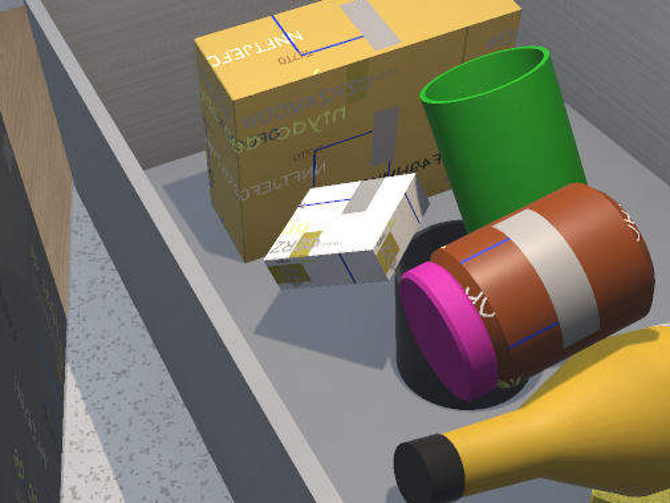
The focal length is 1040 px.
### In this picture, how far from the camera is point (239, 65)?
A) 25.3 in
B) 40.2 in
A

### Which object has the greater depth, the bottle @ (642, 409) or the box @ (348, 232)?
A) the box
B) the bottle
A

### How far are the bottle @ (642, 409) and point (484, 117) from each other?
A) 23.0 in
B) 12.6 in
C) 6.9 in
C

